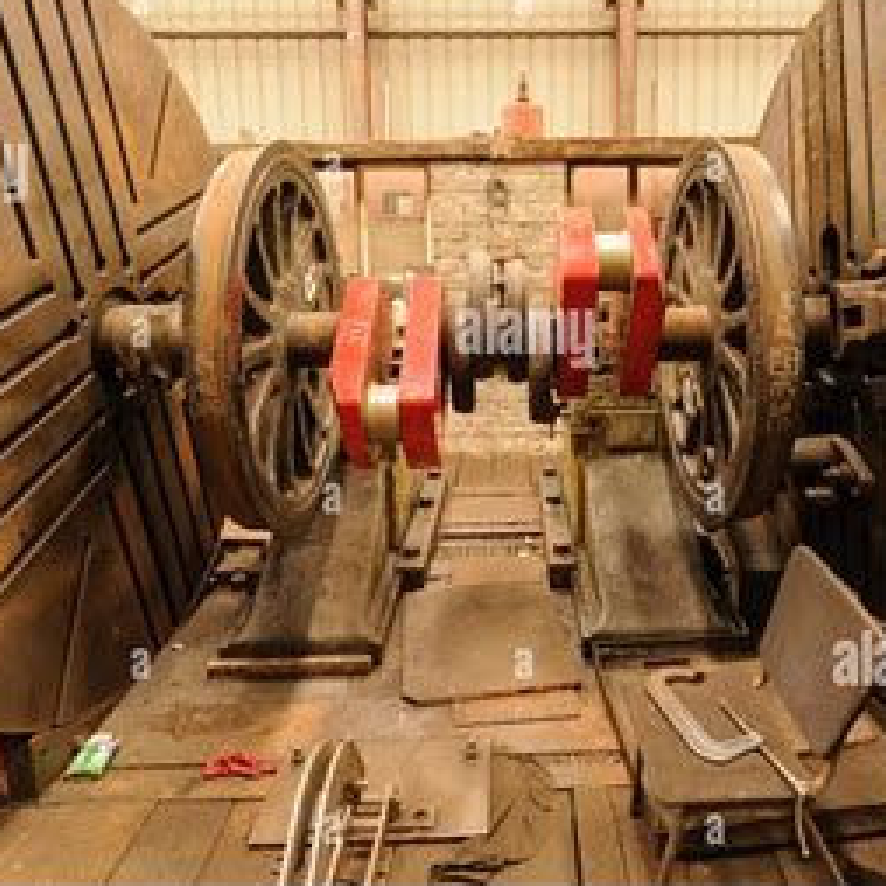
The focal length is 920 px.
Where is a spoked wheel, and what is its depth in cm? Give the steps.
Pixel: (264, 337)
Opposite edges: (260, 148), (264, 527)
Span in pixels = √((264 − 260)² + (527 − 148)²) = 379 px
Actual span ≈ 134.4 cm
Depth = focal length × actual span / span in pixels = 920 × 134.4 / 379 = 326.2 cm
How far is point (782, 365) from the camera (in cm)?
285.1
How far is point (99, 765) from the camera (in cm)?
290.6
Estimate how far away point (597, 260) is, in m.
3.180
